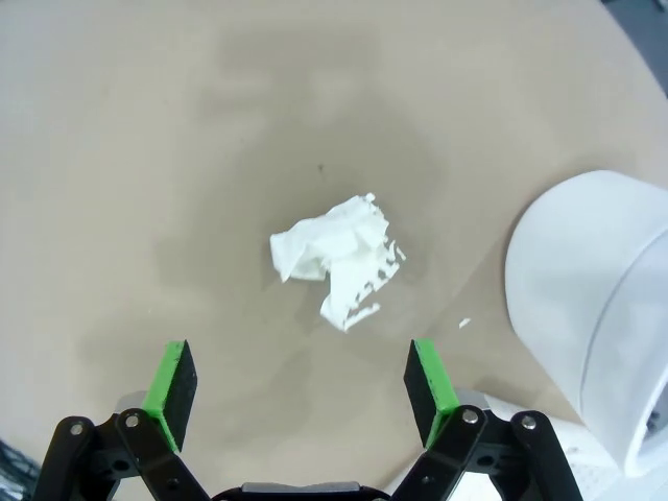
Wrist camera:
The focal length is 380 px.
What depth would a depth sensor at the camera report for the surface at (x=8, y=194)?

17.3 cm.

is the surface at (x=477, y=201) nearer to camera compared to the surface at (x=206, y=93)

No.

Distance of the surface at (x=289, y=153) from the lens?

18.9 cm.

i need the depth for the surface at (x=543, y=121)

19.4 cm.

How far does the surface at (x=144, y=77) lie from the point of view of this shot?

16.4 cm.

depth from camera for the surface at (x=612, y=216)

15.7 cm.

